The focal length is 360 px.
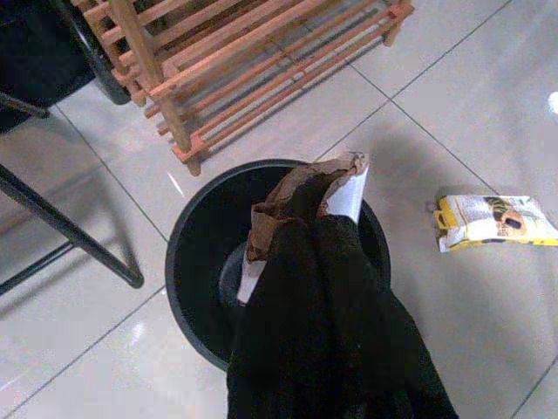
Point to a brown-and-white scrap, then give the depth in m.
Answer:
[305, 188], 0.111 m

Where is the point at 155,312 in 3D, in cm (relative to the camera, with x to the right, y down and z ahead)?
(-21.9, 17.6, 61.2)

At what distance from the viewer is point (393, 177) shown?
70.3 cm

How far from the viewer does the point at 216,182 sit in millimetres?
426

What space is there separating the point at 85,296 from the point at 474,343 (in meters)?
0.676

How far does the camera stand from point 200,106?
657mm

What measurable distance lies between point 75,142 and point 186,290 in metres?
0.466

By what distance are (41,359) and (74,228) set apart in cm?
29.0

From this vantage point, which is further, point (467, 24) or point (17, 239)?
point (467, 24)

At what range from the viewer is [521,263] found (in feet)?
2.130

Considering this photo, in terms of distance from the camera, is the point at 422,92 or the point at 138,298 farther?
the point at 422,92

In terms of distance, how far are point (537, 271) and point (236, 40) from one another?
0.649 m

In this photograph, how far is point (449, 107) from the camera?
0.758 metres

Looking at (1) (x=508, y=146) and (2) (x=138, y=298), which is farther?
(1) (x=508, y=146)

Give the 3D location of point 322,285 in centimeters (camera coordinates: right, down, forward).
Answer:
(0.8, 1.5, 7.0)

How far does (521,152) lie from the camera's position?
72.9 centimetres

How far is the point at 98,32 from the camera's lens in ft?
1.730

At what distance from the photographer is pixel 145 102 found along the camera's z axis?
710mm
